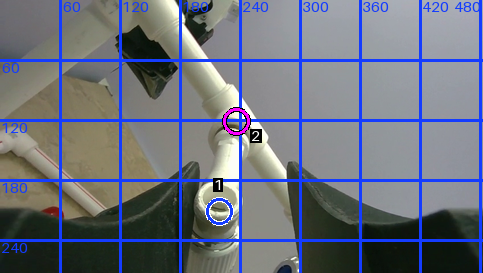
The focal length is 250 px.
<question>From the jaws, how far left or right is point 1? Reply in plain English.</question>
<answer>The left/right displacement of point 1 relative to the tool tip is 1.1 cm left.</answer>
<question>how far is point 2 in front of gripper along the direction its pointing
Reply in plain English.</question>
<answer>To be level with point 2, the gripper must still advance 5.6 cm.</answer>
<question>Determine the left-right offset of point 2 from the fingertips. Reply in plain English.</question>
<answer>The arm's lateral step to align the jaws with point 2 is 0.6 cm left.</answer>
